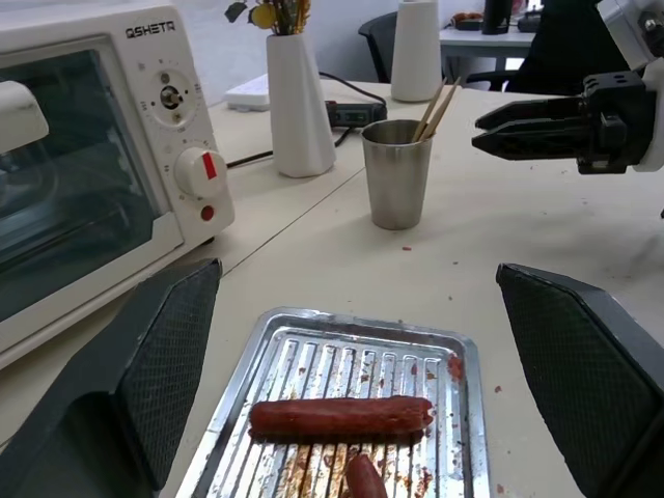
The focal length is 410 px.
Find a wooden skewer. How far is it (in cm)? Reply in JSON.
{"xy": [416, 134], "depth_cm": 36.6}
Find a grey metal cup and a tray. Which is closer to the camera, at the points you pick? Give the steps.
Grey metal cup: pixel (395, 161), depth ≈ 34.7 cm
Tray: pixel (305, 353), depth ≈ 26.7 cm
Comparison: 26.7 < 34.7
Answer: tray
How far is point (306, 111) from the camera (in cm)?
47.7
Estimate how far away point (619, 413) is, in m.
0.06
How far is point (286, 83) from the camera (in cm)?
46.6
